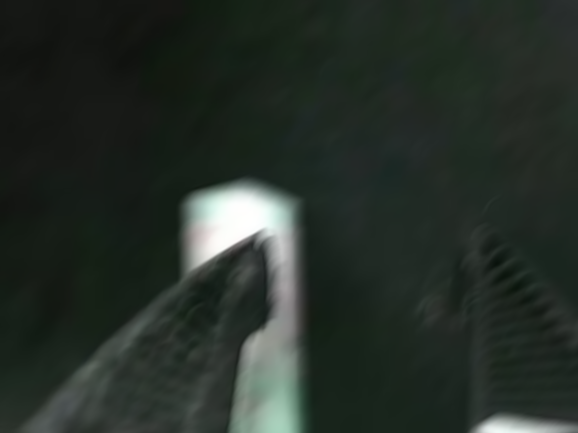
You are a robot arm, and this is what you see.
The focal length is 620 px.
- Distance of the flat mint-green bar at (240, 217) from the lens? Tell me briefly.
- 6.6 in from the camera.
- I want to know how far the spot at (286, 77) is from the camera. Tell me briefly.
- Close to 7.1 in.
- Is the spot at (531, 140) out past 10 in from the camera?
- no
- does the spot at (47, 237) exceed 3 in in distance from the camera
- yes
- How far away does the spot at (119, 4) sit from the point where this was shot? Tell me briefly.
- 6.8 in.
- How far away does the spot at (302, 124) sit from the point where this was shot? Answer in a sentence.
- I'd say 7.0 in.
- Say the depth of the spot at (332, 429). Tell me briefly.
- 6.5 in from the camera.
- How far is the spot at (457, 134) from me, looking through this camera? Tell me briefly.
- Estimated at 7.3 in.
